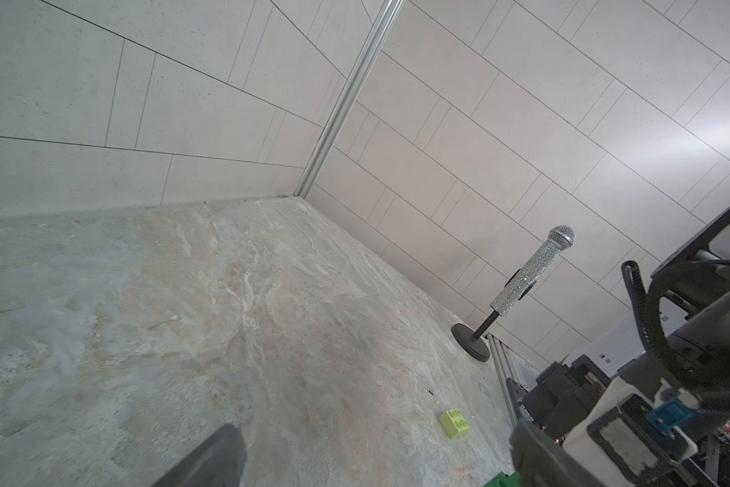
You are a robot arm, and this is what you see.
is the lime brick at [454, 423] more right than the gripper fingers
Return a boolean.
True

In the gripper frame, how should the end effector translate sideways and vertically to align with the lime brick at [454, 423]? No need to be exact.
You'd move 10 cm right and 30 cm down.

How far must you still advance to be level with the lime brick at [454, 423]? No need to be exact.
It's 21 cm.

